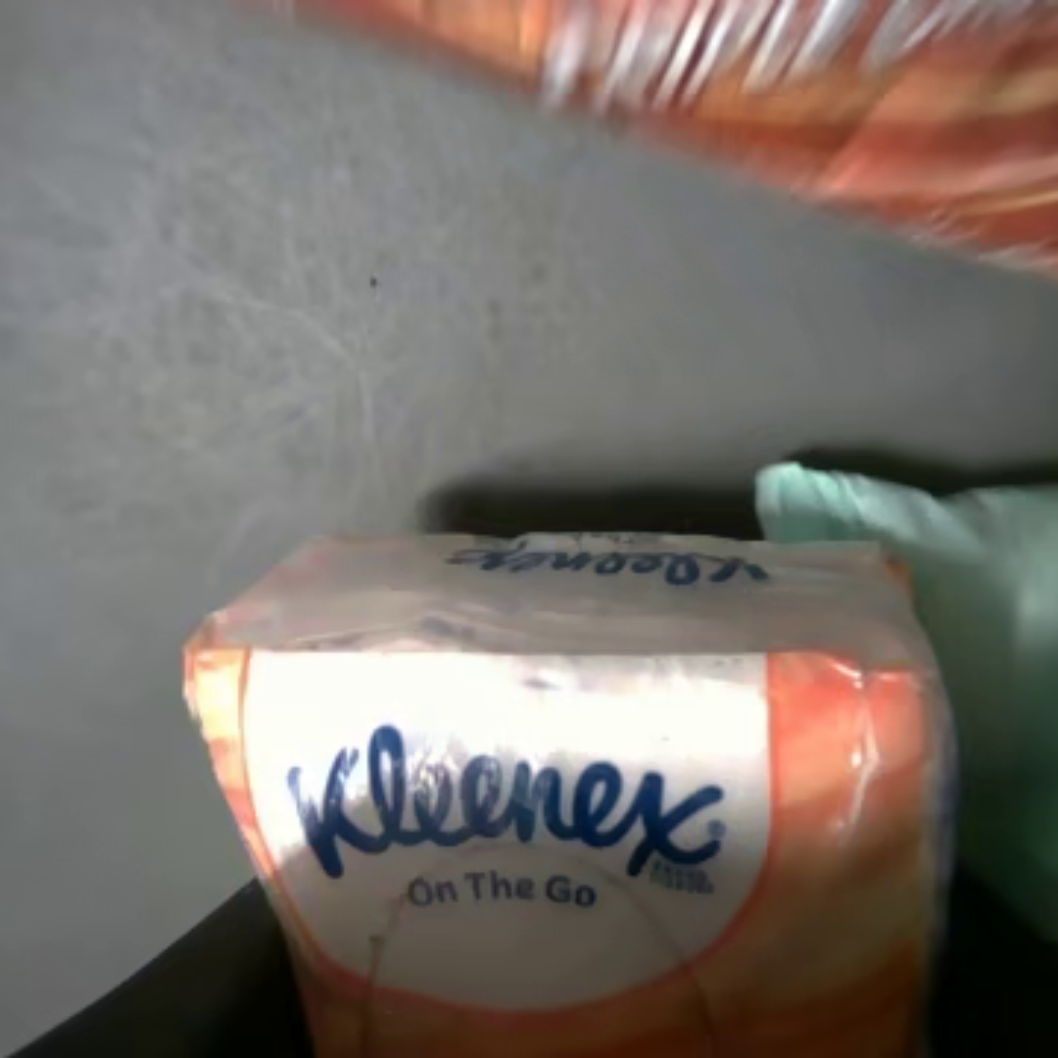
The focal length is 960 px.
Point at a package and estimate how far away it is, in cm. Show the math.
Location: (580, 745)
Endpoints: (227, 796), (941, 796)
Size in the image = 941 - 227 = 714 px
Physical size ~ 4.8 cm
Depth = focal length * physical size / size in the image = 960 * 4.8 / 714 = 6.5 cm
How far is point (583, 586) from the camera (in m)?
0.07
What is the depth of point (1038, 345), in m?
0.09
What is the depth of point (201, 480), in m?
0.10
